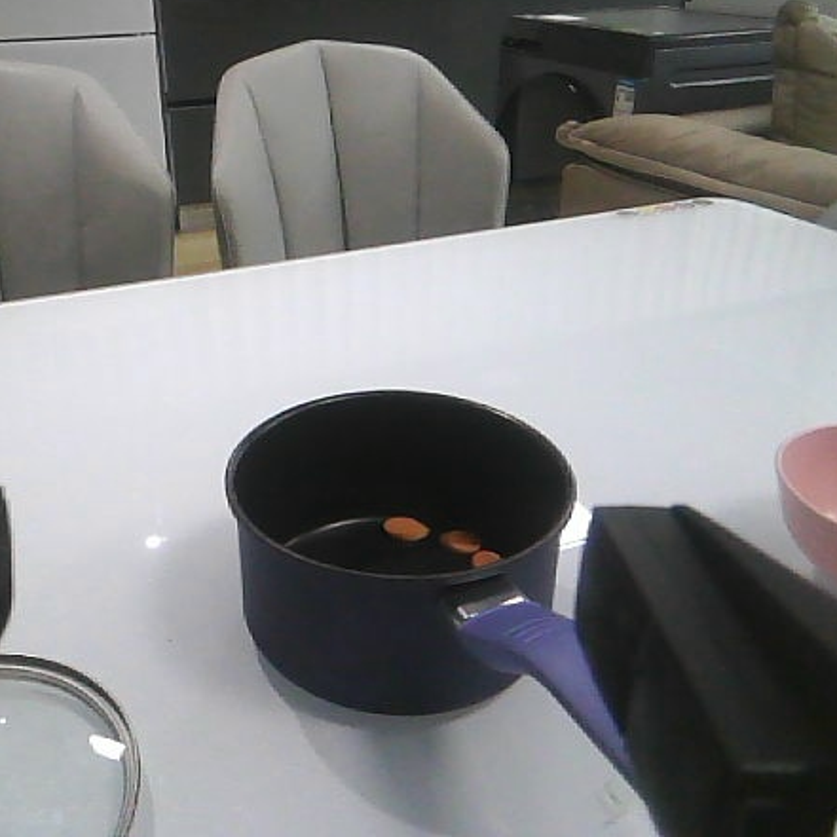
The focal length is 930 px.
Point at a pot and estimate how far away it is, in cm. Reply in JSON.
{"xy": [338, 619], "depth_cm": 40.3}
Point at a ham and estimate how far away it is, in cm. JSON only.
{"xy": [462, 541], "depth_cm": 52.3}
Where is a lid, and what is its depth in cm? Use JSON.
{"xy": [44, 762], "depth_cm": 41.0}
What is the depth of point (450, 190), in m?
1.45
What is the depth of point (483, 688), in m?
0.42
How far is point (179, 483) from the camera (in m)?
0.61
